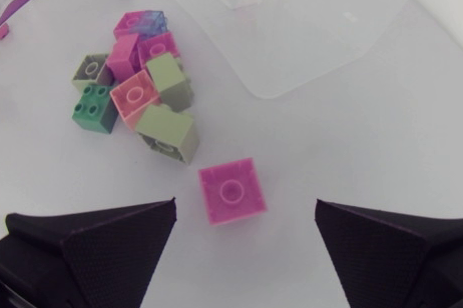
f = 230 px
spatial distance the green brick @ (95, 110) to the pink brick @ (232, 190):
115 millimetres
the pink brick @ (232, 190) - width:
31 millimetres
